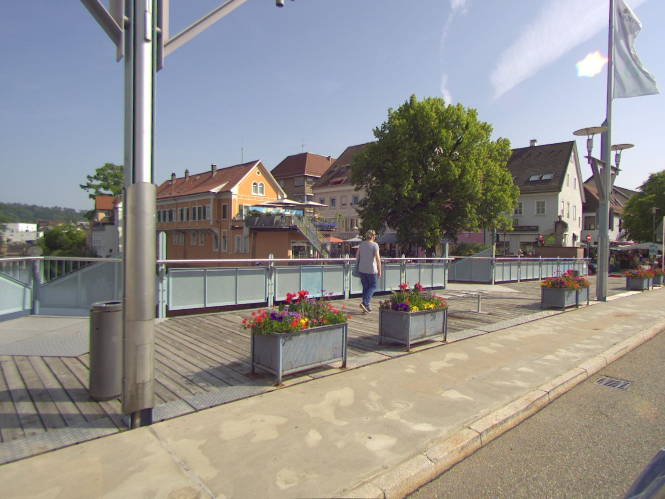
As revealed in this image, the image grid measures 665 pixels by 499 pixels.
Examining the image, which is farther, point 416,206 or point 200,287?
point 416,206

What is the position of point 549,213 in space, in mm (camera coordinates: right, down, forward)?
(21715, -3414, 40672)

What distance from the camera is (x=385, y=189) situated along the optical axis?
92.9 ft

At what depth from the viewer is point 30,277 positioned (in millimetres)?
7351

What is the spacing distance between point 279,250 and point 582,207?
116 ft

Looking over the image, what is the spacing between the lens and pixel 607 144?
1130 centimetres

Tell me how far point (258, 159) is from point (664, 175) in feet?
144

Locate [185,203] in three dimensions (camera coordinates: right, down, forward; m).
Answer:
(-19.60, -5.87, 55.75)

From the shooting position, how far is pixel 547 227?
40.8 meters

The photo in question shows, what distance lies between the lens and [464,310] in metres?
8.80

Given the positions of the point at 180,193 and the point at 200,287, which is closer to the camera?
the point at 200,287

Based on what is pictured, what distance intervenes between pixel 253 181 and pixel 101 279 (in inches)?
1806

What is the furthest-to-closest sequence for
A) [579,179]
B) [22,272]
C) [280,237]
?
[579,179] > [280,237] > [22,272]

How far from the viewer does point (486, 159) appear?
29.4m

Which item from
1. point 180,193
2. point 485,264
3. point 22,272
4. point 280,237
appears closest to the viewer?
point 22,272

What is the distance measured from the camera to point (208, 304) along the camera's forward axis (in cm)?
793

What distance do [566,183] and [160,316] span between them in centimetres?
4465

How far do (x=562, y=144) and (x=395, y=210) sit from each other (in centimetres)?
2393

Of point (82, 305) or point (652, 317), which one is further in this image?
point (652, 317)

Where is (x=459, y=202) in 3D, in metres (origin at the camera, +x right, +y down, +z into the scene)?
(9.19, -3.29, 29.68)

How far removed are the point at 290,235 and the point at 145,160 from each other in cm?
3955

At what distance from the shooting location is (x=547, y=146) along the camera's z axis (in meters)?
45.8

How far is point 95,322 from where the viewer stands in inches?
267
